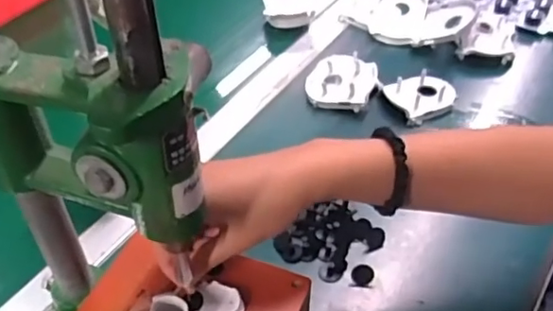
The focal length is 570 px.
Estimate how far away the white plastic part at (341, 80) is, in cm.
67.2
